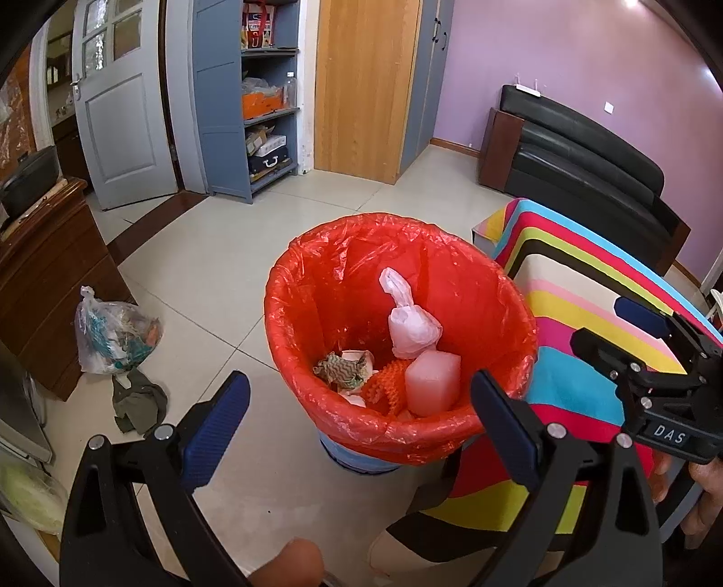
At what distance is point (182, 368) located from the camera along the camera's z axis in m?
0.618

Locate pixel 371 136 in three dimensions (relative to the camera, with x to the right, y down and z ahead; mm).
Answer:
(59, -838, 1280)

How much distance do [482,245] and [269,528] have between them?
0.816 metres

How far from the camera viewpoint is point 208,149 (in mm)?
1065

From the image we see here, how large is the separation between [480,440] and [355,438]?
0.482 feet

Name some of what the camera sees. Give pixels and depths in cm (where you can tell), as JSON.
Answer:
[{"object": "knotted white plastic bag", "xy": [411, 325], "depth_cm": 36.8}, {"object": "dark rag", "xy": [140, 402], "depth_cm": 48.5}, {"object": "black sofa", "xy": [583, 154]}, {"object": "pale pink block", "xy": [432, 384], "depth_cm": 30.9}, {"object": "red plastic bag", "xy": [316, 271], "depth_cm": 30.6}, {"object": "wooden cabinet", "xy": [50, 280]}]

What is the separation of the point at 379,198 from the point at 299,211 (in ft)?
1.302

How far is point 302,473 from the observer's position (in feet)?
1.601

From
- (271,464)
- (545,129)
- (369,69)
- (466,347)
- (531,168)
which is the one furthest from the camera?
(545,129)

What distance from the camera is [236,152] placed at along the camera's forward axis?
1034 mm

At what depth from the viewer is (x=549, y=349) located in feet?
0.746

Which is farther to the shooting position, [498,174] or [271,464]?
[498,174]

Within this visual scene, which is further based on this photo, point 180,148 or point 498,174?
point 498,174

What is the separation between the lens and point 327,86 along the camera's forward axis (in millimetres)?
1146

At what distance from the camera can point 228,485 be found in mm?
443

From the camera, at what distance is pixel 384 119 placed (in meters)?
1.189

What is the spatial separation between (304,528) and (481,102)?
273.1 centimetres

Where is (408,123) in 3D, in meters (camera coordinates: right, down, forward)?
(0.244, -0.877, 1.194)
